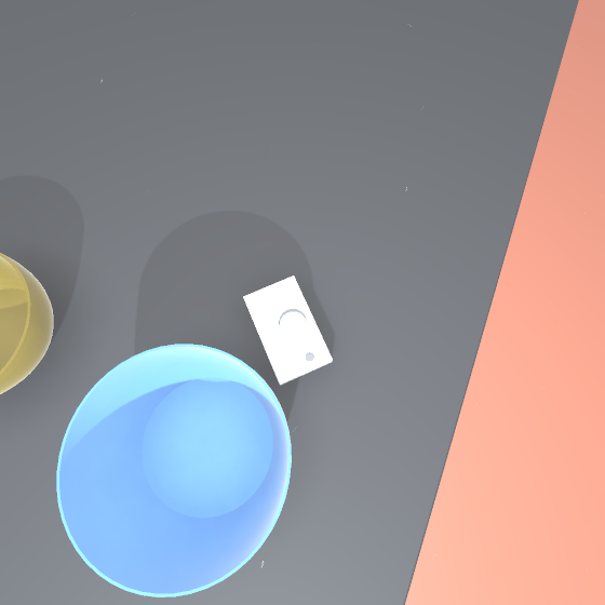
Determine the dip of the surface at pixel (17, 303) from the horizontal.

~0°.

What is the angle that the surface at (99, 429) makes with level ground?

~82°.

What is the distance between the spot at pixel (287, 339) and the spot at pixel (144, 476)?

~146 mm.

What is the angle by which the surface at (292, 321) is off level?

~0°.

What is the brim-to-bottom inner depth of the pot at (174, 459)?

~72 mm.

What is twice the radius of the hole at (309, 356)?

~7 mm.

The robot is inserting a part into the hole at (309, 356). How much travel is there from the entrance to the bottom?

~8 mm.

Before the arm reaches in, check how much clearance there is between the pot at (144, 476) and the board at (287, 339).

~13 mm.

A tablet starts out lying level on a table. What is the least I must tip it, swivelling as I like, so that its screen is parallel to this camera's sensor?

~15°.

